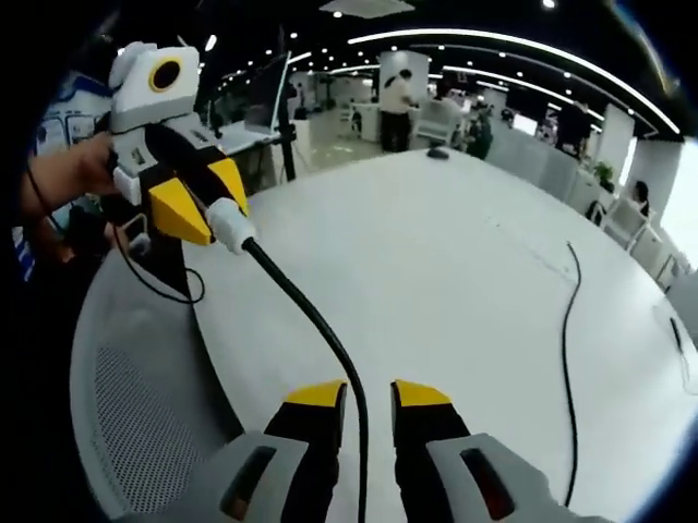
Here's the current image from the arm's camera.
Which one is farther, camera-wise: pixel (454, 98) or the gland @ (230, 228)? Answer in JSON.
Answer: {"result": "pixel (454, 98)"}
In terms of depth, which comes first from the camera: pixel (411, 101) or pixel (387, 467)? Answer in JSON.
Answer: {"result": "pixel (387, 467)"}
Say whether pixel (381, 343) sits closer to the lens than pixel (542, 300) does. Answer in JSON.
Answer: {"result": true}
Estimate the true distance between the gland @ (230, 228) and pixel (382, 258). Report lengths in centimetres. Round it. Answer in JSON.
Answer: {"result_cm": 29}
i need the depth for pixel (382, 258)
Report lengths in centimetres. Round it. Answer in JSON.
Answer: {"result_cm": 38}
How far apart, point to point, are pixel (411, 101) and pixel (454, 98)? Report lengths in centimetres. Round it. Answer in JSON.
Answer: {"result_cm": 68}
